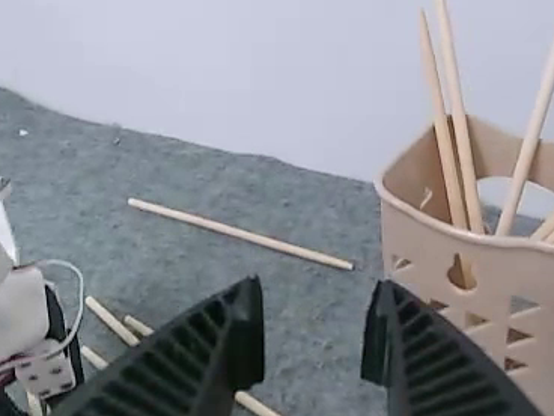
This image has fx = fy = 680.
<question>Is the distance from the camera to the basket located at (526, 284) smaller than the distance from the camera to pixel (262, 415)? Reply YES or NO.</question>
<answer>YES.</answer>
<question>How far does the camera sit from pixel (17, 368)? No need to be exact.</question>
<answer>30 centimetres.</answer>
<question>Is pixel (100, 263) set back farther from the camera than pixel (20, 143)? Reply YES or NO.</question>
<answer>NO.</answer>
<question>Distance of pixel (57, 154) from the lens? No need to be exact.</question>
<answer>63 centimetres.</answer>
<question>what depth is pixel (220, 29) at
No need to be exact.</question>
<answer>55 centimetres.</answer>
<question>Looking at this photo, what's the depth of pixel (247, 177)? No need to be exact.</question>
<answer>57 centimetres.</answer>
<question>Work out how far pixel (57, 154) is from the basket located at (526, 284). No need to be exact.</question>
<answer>50 centimetres.</answer>
